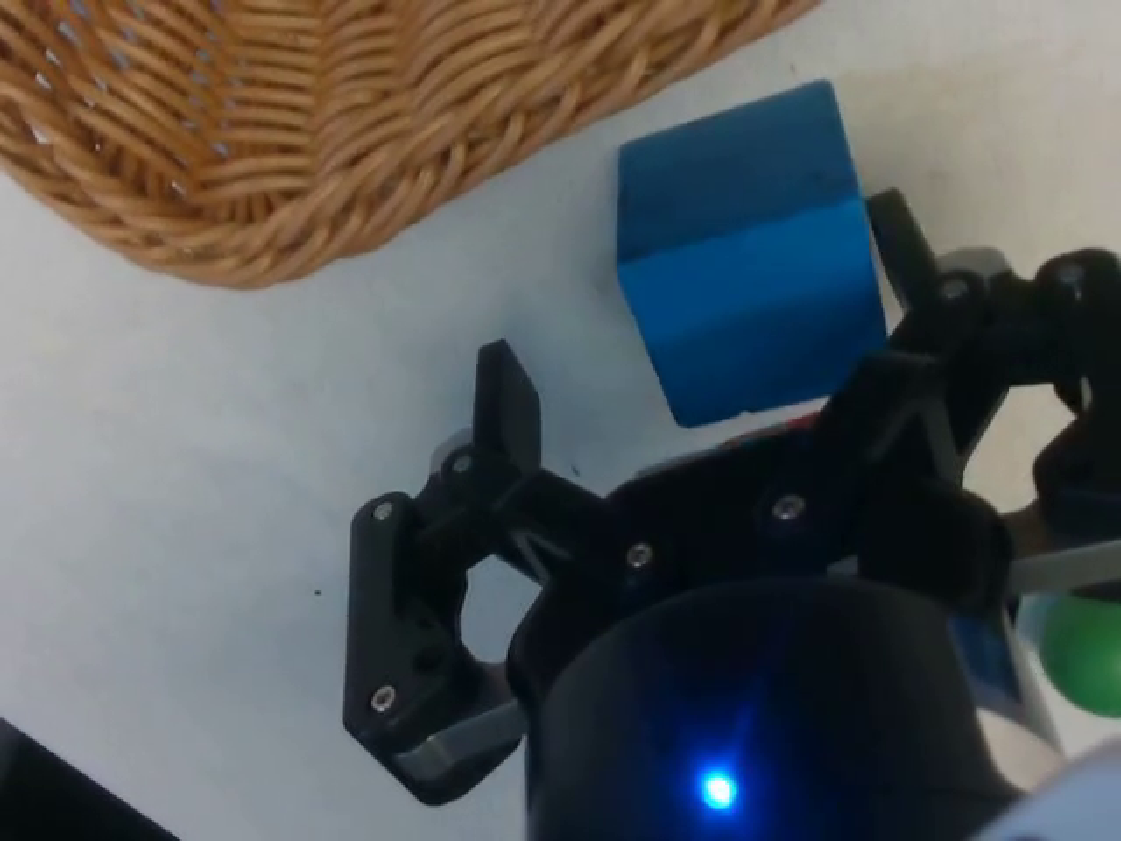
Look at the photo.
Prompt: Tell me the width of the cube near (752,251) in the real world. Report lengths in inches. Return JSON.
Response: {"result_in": 1.9}

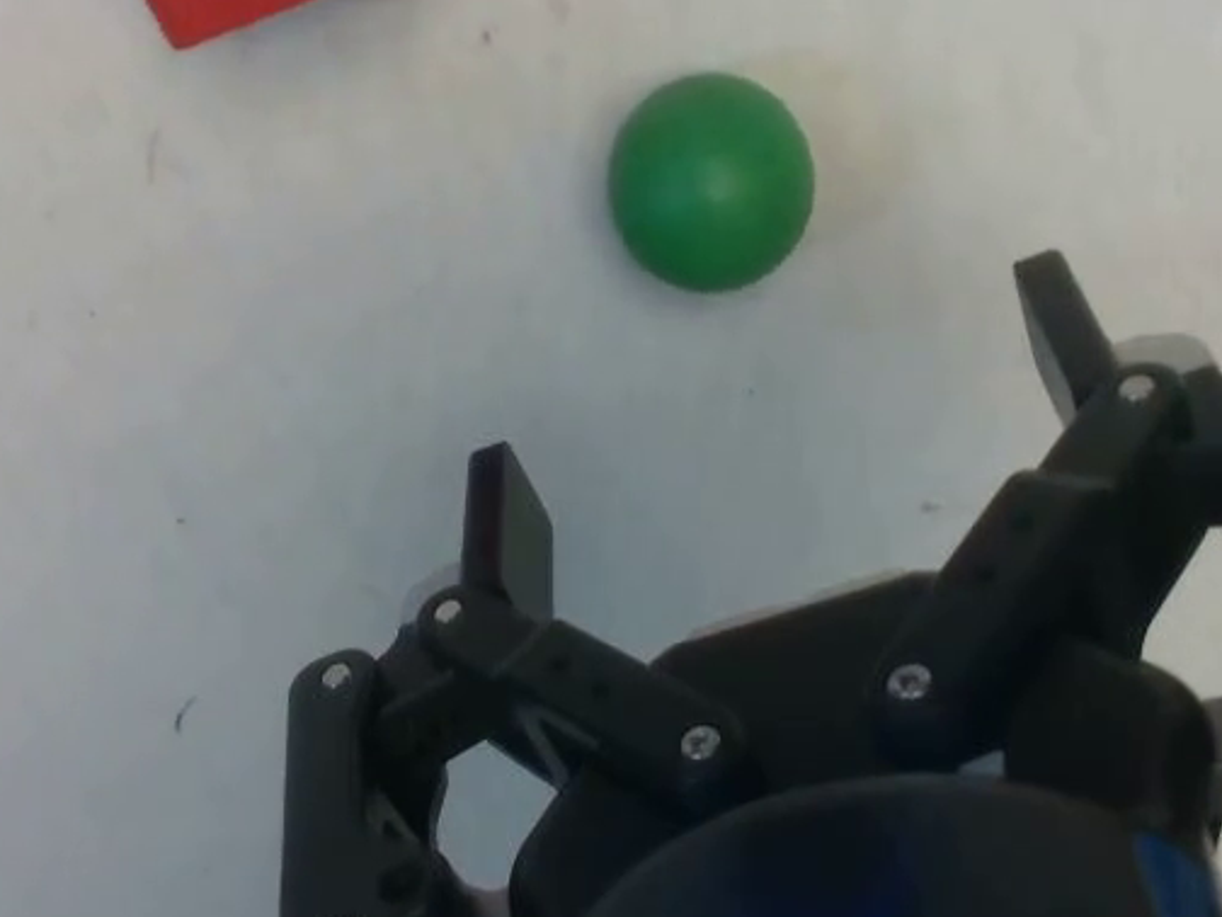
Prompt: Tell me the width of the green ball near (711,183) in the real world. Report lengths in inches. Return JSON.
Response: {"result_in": 1.7}

